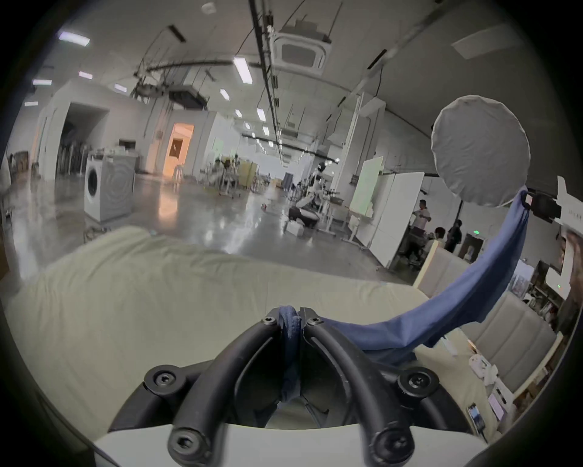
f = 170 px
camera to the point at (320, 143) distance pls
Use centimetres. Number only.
679.9
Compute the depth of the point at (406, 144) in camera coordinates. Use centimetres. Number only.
564.8
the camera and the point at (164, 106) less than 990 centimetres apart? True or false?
True
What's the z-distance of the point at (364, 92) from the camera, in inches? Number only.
170.5
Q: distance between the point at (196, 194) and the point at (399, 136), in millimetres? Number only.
7682
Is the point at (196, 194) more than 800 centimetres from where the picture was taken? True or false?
False
